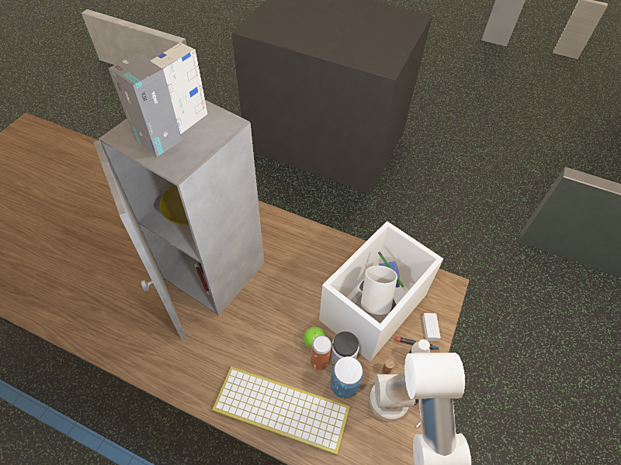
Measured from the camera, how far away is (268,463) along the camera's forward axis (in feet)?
5.841

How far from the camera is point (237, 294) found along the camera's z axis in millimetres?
1475

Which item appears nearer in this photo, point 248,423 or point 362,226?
point 248,423

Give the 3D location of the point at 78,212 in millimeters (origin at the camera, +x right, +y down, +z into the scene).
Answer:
(-838, -71, 1651)

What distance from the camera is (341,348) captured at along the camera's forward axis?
1.274 metres

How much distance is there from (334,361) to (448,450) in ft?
1.643

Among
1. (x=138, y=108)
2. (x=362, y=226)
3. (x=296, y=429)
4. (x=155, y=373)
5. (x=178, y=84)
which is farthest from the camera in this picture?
(x=362, y=226)

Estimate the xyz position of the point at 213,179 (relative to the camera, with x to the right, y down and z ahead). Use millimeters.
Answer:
(-220, -120, 1035)

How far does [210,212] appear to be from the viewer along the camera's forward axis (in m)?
1.095

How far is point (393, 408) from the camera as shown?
4.049 feet

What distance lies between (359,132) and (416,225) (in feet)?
1.964

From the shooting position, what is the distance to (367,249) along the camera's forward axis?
4.428 feet

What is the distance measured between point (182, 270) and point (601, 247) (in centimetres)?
198.1

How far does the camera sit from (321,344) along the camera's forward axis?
1.242m

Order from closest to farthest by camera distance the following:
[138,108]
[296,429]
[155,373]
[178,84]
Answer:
[138,108], [178,84], [296,429], [155,373]

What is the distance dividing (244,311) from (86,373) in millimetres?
987

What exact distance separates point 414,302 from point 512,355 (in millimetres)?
974

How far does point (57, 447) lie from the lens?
179.2 cm

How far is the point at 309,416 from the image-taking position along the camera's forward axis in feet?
4.077

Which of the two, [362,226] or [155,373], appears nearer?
[155,373]

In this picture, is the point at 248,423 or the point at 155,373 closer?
the point at 248,423

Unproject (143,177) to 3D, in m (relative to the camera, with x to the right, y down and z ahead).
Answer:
(-0.432, -0.142, 1.187)

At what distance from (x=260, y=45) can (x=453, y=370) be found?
1.813 meters
